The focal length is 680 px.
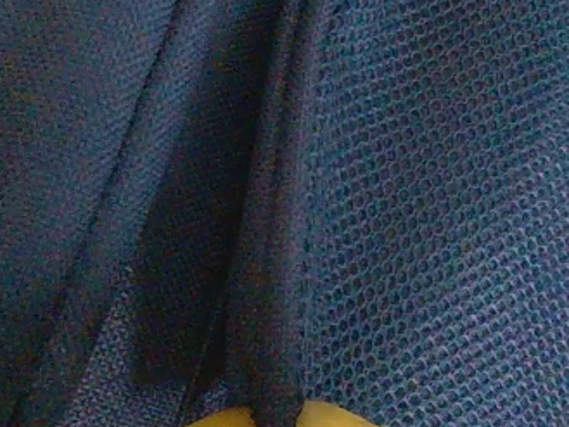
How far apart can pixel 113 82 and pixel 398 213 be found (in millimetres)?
47

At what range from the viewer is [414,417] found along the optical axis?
9.5cm

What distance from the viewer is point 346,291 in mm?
94

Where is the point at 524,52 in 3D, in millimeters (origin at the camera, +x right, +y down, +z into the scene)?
(38, -26, 107)

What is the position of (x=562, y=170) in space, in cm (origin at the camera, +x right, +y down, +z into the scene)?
(4.4, -0.7, 10.8)

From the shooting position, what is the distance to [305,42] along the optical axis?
0.094 m

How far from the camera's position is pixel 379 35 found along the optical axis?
100 millimetres

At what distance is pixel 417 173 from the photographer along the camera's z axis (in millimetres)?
100

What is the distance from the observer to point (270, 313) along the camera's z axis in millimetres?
87

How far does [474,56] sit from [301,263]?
4.4 cm

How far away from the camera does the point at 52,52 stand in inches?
3.87

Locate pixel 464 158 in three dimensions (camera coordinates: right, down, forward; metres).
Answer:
(0.027, -0.008, 0.102)

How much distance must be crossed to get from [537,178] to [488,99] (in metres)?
0.014

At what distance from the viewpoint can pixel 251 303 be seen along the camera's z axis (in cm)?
9.2

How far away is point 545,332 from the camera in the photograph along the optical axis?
0.347ft

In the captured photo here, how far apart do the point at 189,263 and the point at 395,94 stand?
0.042 metres

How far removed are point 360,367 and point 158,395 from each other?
0.033m

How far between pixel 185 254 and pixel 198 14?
38 mm
